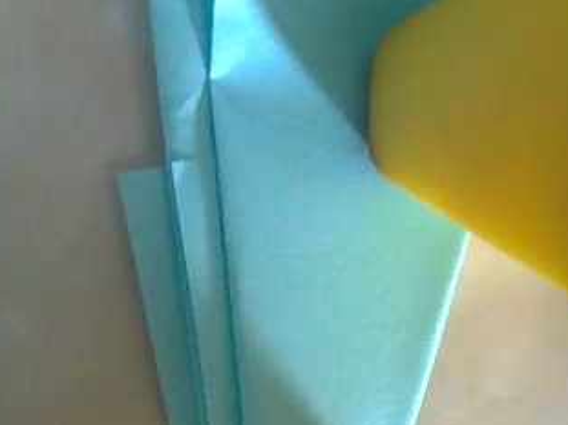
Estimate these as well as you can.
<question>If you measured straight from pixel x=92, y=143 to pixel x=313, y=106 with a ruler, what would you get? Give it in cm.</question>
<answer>2.3</answer>
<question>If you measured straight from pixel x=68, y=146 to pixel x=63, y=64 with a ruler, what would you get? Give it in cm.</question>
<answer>0.7</answer>
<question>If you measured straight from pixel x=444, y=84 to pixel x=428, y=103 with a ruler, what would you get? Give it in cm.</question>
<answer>0.3</answer>
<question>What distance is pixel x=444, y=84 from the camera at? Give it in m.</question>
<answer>0.067</answer>
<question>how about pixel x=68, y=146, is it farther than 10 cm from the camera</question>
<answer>no</answer>
